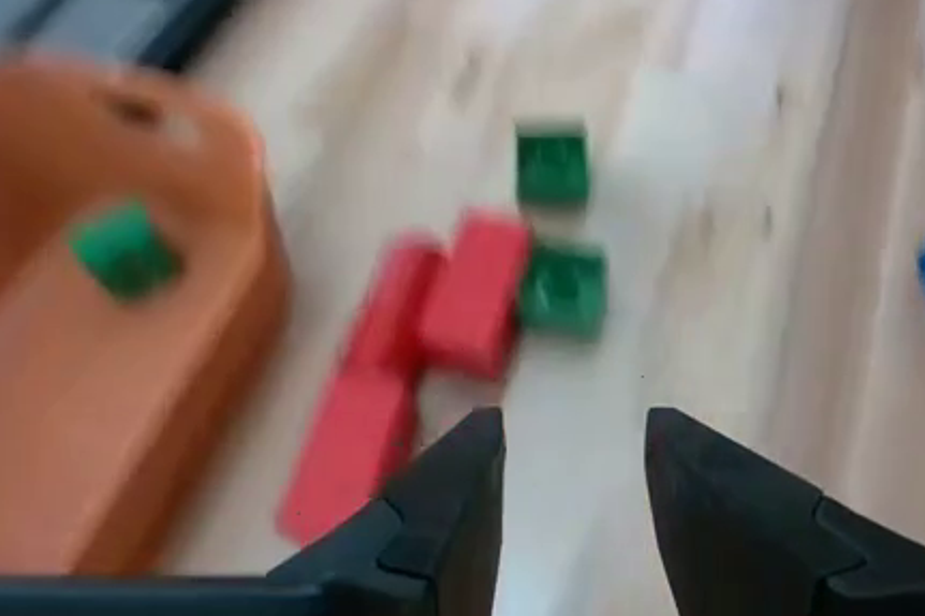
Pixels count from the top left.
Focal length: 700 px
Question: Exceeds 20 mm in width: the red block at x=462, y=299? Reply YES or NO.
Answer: YES.

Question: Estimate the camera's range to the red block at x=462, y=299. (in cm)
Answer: 26.3 cm or so.

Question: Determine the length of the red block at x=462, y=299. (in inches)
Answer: That's around 2.6 in.

